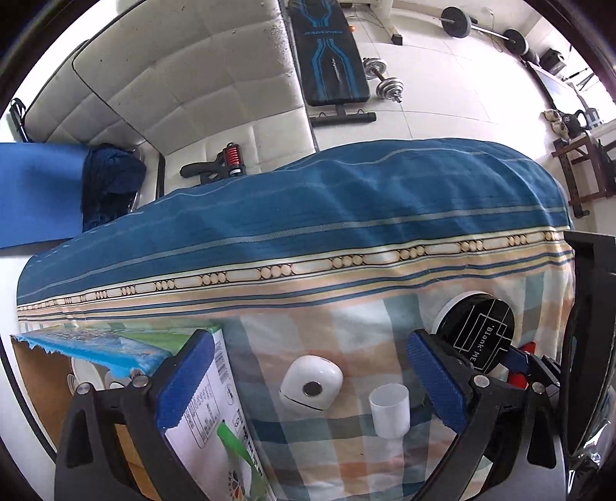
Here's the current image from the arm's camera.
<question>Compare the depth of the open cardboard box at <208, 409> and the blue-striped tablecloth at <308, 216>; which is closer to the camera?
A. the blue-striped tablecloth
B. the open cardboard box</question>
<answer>B</answer>
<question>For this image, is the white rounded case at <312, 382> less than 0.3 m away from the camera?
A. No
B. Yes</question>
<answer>B</answer>
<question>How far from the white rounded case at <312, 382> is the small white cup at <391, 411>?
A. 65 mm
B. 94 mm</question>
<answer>A</answer>
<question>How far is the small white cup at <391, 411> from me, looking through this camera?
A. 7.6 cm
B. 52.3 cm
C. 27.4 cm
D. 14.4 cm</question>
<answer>D</answer>
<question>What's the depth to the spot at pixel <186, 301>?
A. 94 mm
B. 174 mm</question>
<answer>B</answer>
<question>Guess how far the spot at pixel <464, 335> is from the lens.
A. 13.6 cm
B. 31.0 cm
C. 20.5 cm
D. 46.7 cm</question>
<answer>A</answer>
